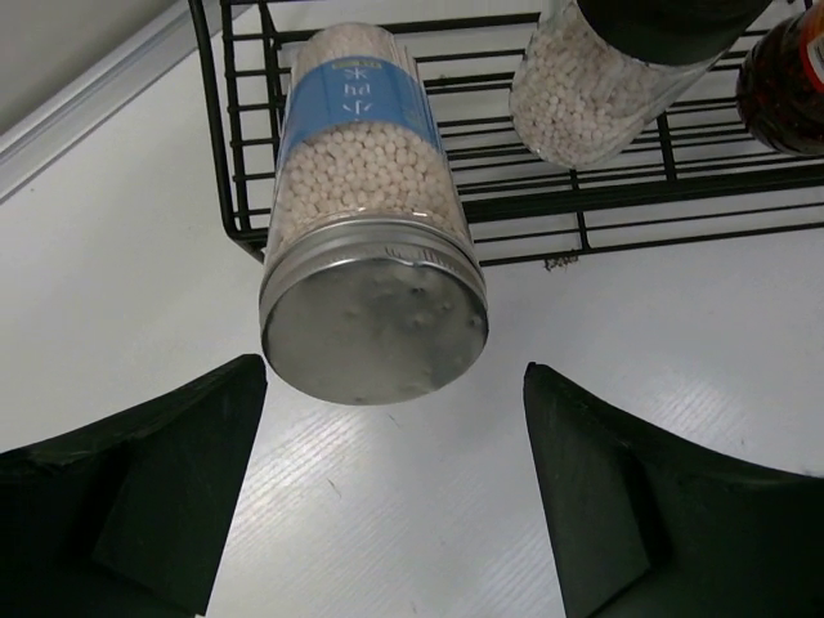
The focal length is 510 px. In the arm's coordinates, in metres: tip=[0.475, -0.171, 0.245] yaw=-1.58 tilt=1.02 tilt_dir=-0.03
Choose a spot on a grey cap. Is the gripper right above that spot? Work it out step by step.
Grey cap: at (374, 305)
Spot straight below the gripper: (391, 370)
Error right in the image: about -0.003 m
Error up in the image: about 0.014 m
Image right, in the arm's axes = (cos(yaw), sin(yaw)) = (cos(-1.58), sin(-1.58)) = (-0.009, -1.000)
Image up, in the arm's axes = (-sin(yaw), cos(yaw)) = (1.000, -0.009)
Move = error right * image right + error up * image up = -0.003 * (-0.009, -1.000) + 0.014 * (1.000, -0.009) = (0.014, 0.003) m
Target = tip + move = (0.475, -0.171) + (0.014, 0.003) = (0.489, -0.168) m
Length of the move = sqrt(0.014^2 + 0.003^2) = 0.014 m
Lined up (within 0.02 m)? 0.014 < 0.02, so yes
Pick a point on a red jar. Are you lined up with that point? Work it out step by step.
Red jar: at (782, 71)
Spot straight below the gripper: (391, 370)
Error right in the image: about 0.172 m
Error up in the image: about 0.136 m
Image right, in the arm's axes = (cos(yaw), sin(yaw)) = (cos(-1.58), sin(-1.58)) = (-0.009, -1.000)
Image up, in the arm's axes = (-sin(yaw), cos(yaw)) = (1.000, -0.009)
Move = error right * image right + error up * image up = 0.172 * (-0.009, -1.000) + 0.136 * (1.000, -0.009) = (0.134, -0.173) m
Target = tip + move = (0.475, -0.171) + (0.134, -0.173) = (0.609, -0.344) m
Length of the move = sqrt(0.134^2 + (-0.173)^2) = 0.219 m
Lined up (within 0.02 m)? 0.219 >= 0.02, so no
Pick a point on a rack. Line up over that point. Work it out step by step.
Rack: at (662, 193)
Spot straight below the gripper: (391, 370)
Error right in the image: about 0.121 m
Error up in the image: about 0.082 m
Image right, in the arm's axes = (cos(yaw), sin(yaw)) = (cos(-1.58), sin(-1.58)) = (-0.009, -1.000)
Image up, in the arm's axes = (-sin(yaw), cos(yaw)) = (1.000, -0.009)
Move = error right * image right + error up * image up = 0.121 * (-0.009, -1.000) + 0.082 * (1.000, -0.009) = (0.081, -0.122) m
Target = tip + move = (0.475, -0.171) + (0.081, -0.122) = (0.556, -0.293) m
Length of the move = sqrt(0.081^2 + (-0.122)^2) = 0.146 m
Lined up before moving (within 0.02 m)? 0.146 >= 0.02, so no
